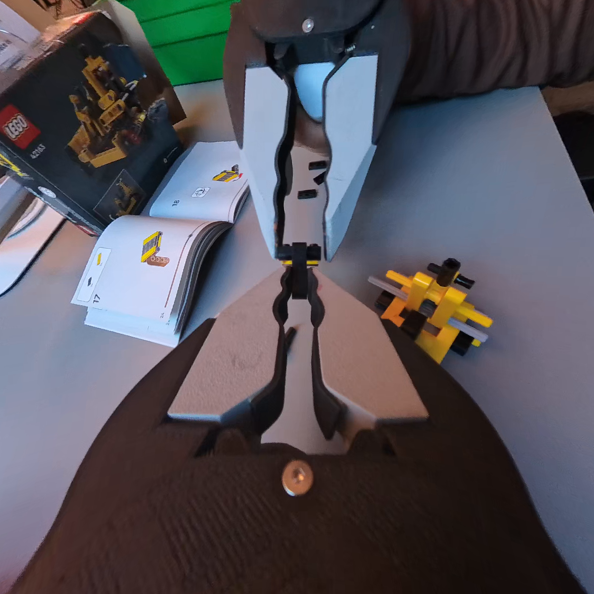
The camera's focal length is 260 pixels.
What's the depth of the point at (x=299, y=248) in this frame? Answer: Approximately 5.6 inches.
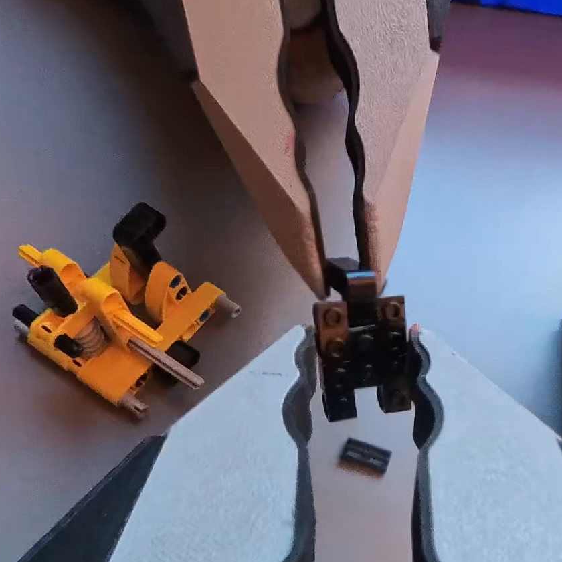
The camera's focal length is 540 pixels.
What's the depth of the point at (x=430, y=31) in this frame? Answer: Approximately 5.9 inches.
